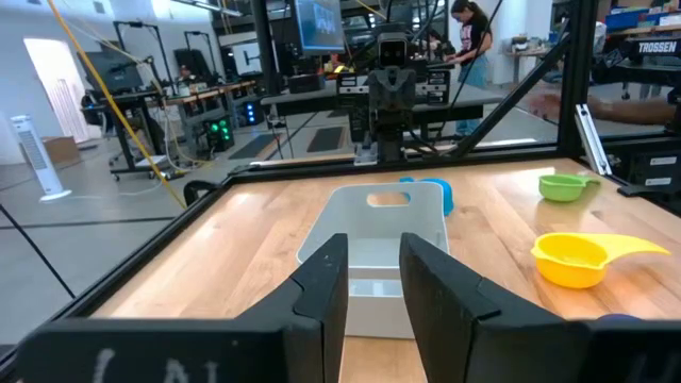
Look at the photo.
**How far is the basket at (375, 225) beyond where the jaws currently end, along the gripper axis?**
329 mm

